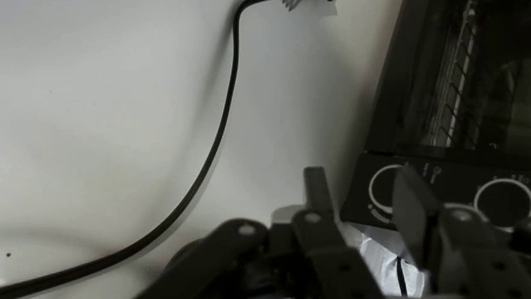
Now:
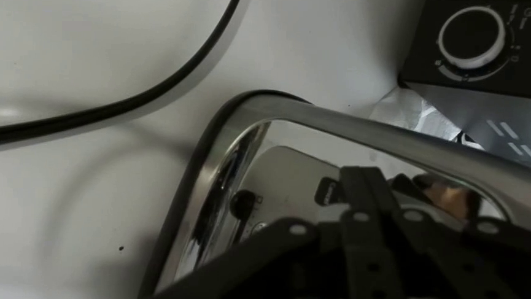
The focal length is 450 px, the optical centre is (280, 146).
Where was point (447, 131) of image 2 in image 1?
[385, 256]
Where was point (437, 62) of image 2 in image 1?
[370, 206]
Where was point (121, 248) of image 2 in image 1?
out of view
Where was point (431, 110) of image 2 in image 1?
[370, 239]
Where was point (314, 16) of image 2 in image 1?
[268, 172]
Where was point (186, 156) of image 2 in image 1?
hidden
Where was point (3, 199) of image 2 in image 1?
out of view
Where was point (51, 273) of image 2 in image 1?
out of view
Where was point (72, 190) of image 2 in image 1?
out of view
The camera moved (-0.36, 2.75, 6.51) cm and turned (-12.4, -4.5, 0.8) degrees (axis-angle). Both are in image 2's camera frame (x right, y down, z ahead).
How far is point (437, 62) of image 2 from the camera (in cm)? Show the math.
Match in image 1: (370, 206)
Lens distortion: small
With the camera's turn undone = (370, 206) rotated by (12.4, 4.5, -0.8) degrees = (407, 107)
Parallax in y = 107 − 62 = 45 px
Pixels from centre = 107 − 146 = -39 px
Depth = (focal length × move down − pixels from centre × move ahead) / parallax = (450 × 2.75 − (-39) × 6.51) / 45 = (1237.5 − (-253.89)) / 45 = 1491.39 / 45 = 33.1 cm
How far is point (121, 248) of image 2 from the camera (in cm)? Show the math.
Match in image 1: out of view, so can't triangulate
Depth by eye ≈ 22.5 cm
